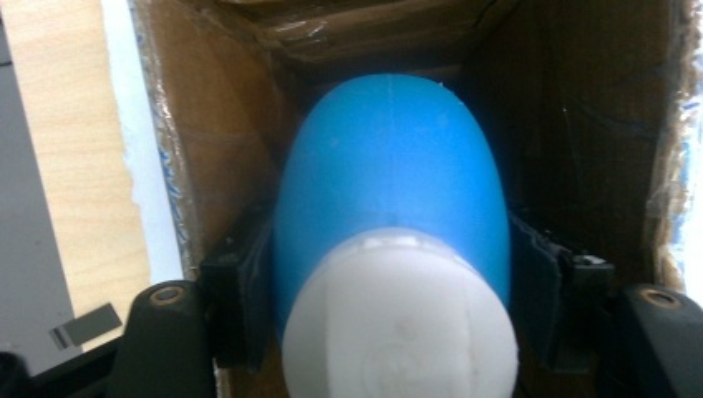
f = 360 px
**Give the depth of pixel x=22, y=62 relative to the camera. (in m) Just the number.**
0.267

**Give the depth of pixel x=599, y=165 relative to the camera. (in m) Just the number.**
0.088

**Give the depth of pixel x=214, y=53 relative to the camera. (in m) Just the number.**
0.095

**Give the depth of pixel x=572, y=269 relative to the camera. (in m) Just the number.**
0.068

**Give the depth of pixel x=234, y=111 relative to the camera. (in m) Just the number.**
0.103

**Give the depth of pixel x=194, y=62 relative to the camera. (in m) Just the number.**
0.085

